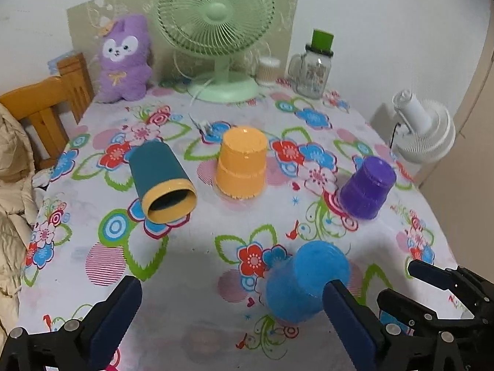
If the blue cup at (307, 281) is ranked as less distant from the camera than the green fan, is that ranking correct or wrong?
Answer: Correct
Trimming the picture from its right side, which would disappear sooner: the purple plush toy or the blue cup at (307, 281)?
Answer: The blue cup
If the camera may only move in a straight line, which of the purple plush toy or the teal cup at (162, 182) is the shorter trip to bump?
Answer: The teal cup
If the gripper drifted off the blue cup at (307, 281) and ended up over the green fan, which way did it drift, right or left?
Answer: Left
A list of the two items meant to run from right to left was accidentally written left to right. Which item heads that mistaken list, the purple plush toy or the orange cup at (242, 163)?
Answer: The purple plush toy
